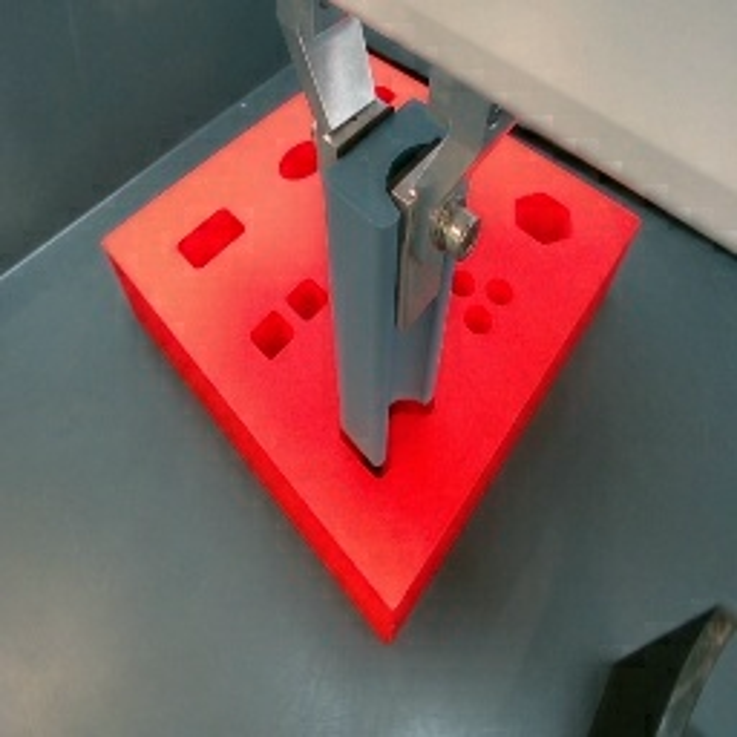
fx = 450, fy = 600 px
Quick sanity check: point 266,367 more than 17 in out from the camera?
No
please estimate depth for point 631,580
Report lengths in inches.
Approximately 8.7 in
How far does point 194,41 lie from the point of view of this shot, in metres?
Approximately 0.368 m
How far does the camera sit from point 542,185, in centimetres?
Approximately 27.8 cm
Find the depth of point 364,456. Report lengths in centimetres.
Approximately 19.7 cm
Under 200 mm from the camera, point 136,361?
No
